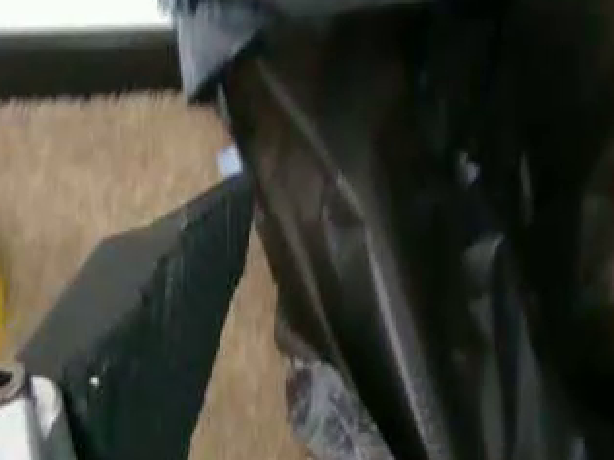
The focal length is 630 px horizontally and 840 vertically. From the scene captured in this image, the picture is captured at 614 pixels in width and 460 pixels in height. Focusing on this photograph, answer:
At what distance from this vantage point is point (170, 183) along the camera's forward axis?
1.704 ft

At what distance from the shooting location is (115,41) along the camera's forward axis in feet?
1.700

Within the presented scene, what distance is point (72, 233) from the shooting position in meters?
0.495

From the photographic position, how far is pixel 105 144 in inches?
20.81

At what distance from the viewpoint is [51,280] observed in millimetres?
479

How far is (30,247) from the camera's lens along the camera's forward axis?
0.488 m

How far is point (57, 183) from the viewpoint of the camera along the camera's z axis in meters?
0.511

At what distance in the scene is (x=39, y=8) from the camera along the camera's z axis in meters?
0.507

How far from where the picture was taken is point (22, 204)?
1.647 feet
